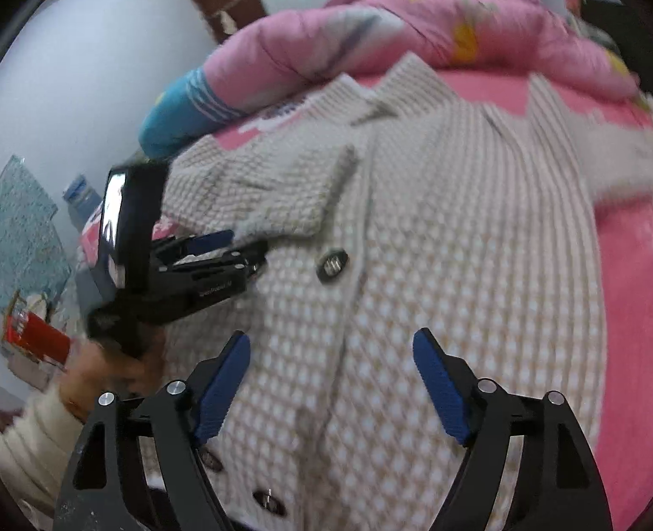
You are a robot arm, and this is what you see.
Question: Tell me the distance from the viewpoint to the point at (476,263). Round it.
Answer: approximately 0.14 m

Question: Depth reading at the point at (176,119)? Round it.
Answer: approximately 0.62 m

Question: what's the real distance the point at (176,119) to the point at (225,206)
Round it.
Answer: approximately 0.62 m

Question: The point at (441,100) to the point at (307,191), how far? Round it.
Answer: approximately 0.24 m

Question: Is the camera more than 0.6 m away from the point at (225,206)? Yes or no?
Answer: no

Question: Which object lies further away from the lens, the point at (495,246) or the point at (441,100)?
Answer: the point at (441,100)

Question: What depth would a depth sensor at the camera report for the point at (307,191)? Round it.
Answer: approximately 0.22 m

